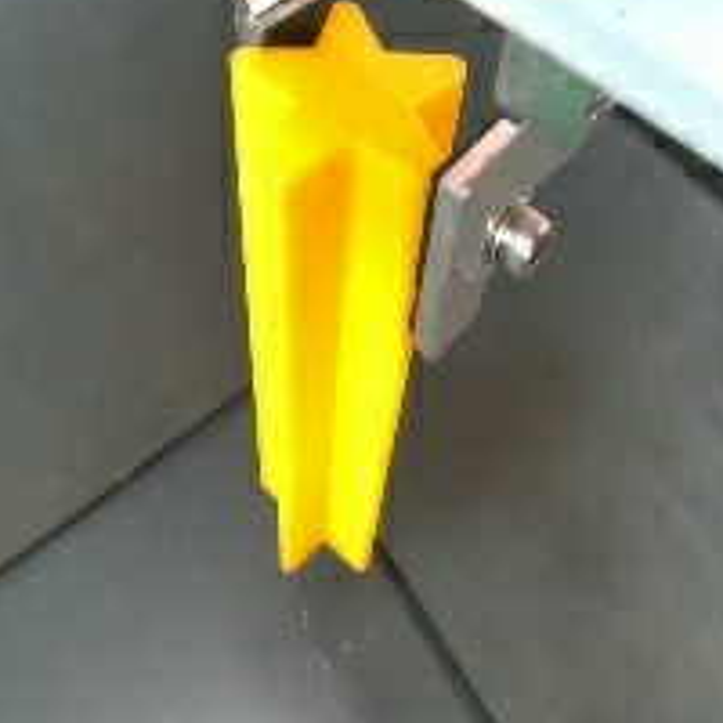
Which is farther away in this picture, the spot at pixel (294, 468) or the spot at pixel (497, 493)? spot at pixel (497, 493)
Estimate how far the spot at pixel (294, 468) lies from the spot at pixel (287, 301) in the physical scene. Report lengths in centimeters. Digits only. 5.9
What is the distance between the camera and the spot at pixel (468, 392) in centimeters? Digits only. 29.6
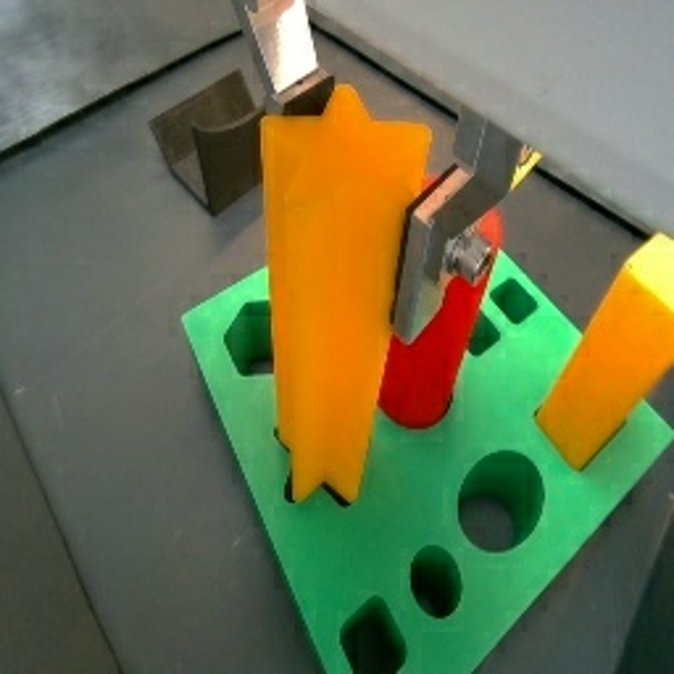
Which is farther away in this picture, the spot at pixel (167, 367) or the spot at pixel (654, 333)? spot at pixel (167, 367)
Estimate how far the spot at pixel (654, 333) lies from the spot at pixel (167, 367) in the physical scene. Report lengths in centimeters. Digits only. 30.8
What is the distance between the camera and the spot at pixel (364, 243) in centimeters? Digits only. 13.0
